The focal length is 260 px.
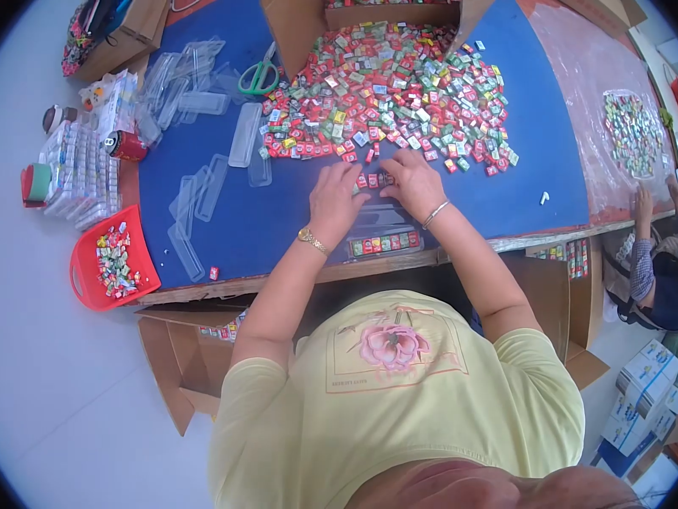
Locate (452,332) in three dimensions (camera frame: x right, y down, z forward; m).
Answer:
(0.131, 0.090, 0.271)

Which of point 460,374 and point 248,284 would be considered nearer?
point 460,374

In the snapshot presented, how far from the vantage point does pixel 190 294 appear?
0.506m

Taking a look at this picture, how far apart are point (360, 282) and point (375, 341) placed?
27.0cm

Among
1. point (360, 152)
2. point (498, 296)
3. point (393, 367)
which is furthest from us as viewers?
point (360, 152)

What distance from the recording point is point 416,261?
461 millimetres

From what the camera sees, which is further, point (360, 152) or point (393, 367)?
point (360, 152)

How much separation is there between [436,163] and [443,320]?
303mm

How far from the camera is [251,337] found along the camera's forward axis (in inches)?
13.53

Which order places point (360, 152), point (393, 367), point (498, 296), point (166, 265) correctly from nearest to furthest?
point (393, 367) < point (498, 296) < point (360, 152) < point (166, 265)

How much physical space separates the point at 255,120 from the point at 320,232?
280mm

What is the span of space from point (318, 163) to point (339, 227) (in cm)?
15.4

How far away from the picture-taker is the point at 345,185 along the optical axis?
404mm

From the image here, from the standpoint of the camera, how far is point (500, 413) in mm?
165

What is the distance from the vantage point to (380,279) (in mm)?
548

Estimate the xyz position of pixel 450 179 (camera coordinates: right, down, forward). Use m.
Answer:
(0.215, -0.144, 0.457)

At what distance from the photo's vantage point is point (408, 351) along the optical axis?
0.844ft

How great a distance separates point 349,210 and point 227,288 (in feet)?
0.951

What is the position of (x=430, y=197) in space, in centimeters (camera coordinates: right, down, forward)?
(13.9, -8.7, 37.6)

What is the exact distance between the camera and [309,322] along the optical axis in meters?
0.420

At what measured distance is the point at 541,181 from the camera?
43.1 cm

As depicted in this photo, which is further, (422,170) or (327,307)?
(327,307)

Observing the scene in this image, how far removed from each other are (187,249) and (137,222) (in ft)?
0.599
